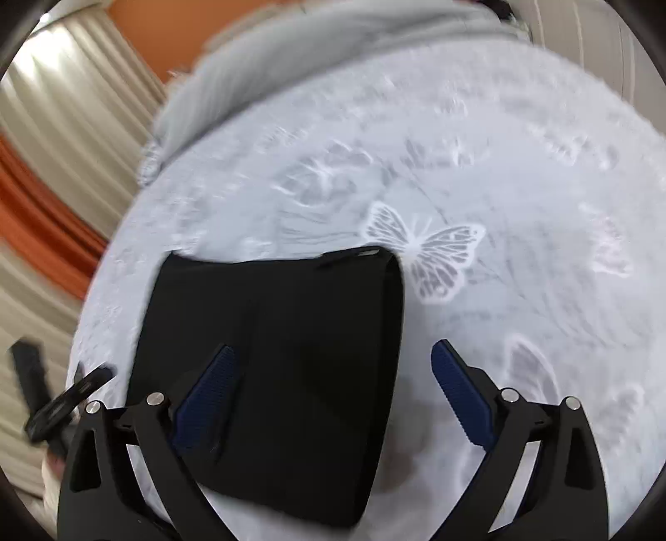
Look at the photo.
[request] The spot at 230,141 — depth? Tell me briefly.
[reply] 61.5 cm from the camera.
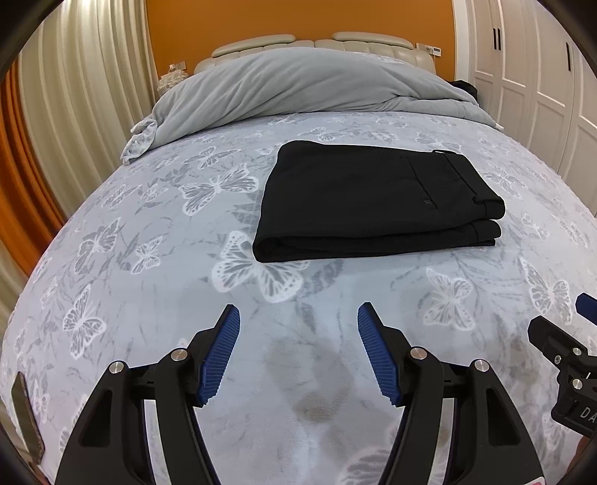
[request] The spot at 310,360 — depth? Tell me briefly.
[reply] 17.2 cm from the camera.
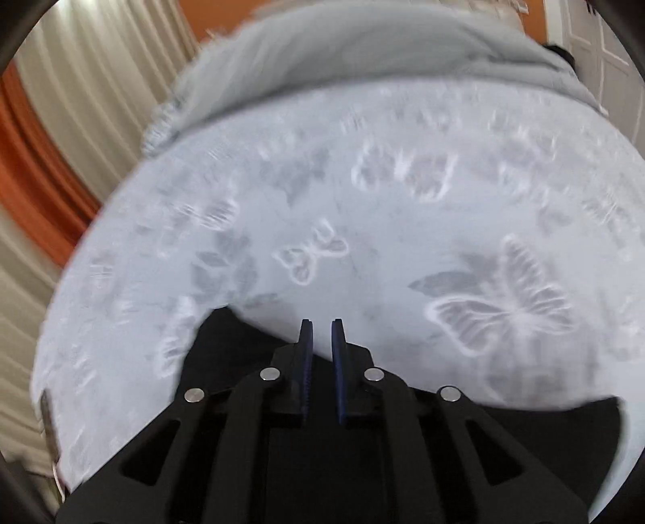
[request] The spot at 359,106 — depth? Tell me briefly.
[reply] 45.2 cm from the camera.
